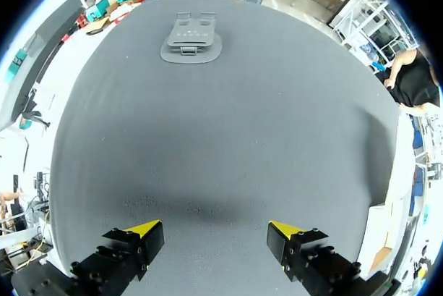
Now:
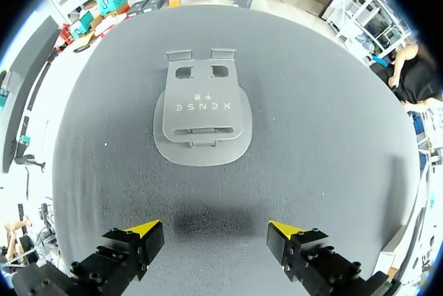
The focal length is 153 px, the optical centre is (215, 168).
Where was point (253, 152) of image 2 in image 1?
[219, 58]
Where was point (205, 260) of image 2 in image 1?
[173, 119]
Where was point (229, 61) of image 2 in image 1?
[211, 19]
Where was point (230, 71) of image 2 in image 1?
[210, 23]
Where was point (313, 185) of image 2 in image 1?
[267, 84]
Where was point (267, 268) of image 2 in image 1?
[227, 138]
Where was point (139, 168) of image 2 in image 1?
[146, 64]
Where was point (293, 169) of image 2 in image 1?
[248, 71]
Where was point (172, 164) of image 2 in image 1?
[167, 61]
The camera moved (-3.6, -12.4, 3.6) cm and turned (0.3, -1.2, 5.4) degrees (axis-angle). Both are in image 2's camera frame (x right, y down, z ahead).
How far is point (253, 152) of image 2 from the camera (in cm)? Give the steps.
Same point in image 1: (219, 58)
Lens distortion: too large to triangulate
Estimated depth ~ 12.1 cm
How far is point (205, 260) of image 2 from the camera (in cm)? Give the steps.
Same point in image 1: (173, 119)
Lens distortion: too large to triangulate
Estimated depth ~ 11.2 cm
